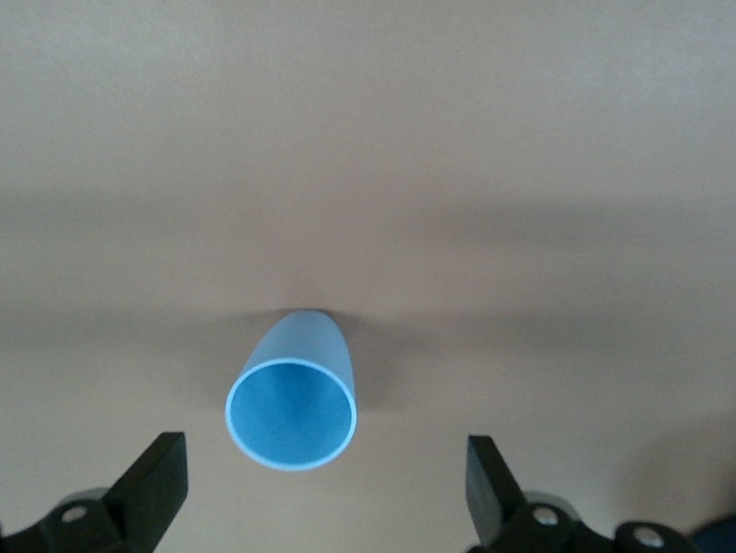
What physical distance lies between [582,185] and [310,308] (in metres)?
0.220

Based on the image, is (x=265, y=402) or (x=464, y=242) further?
(x=464, y=242)

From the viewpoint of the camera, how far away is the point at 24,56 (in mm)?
308

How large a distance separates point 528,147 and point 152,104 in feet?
0.856

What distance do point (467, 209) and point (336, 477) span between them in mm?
261

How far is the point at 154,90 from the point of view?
316 millimetres

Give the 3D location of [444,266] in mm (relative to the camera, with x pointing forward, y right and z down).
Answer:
(361, 58, -7)

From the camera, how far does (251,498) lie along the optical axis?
17.00 inches

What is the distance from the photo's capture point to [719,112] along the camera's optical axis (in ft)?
1.073

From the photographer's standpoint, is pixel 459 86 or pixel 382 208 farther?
pixel 382 208

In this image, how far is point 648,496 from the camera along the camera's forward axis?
1.438ft

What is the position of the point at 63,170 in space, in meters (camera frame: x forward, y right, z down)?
(0.332, -0.216, -0.075)

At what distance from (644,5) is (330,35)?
0.203m

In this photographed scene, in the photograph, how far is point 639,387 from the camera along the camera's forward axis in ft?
1.308

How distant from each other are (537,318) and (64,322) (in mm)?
373

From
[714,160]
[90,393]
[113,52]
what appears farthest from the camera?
[90,393]

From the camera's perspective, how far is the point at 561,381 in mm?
396

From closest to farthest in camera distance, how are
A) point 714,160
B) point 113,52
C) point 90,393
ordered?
point 113,52 → point 714,160 → point 90,393

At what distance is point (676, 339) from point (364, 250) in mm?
262

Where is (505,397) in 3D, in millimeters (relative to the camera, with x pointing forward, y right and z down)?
(400, 115, 101)

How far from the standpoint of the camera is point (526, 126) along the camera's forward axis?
0.328 m

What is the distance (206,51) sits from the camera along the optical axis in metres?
0.309
